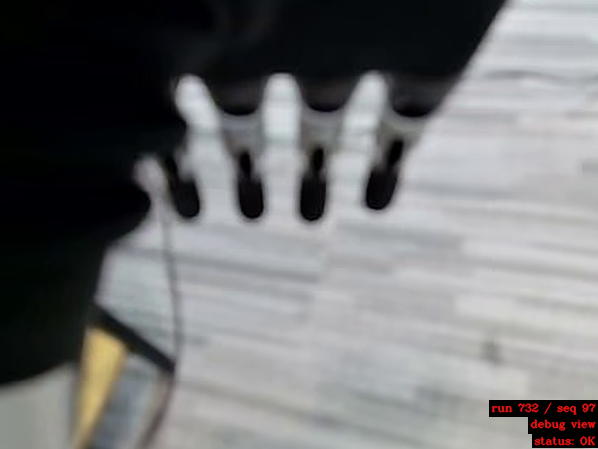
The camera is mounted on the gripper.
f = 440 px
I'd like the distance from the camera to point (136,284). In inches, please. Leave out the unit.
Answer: 32.0
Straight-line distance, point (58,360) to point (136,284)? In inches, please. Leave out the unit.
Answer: 30.9
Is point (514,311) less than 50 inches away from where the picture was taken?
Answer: Yes.
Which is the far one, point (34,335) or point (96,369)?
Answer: point (96,369)
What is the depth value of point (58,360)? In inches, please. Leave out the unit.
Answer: 3.0
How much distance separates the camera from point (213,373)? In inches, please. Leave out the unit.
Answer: 27.0
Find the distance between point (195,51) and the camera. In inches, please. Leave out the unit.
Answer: 2.5
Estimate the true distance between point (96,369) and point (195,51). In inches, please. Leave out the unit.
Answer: 25.4
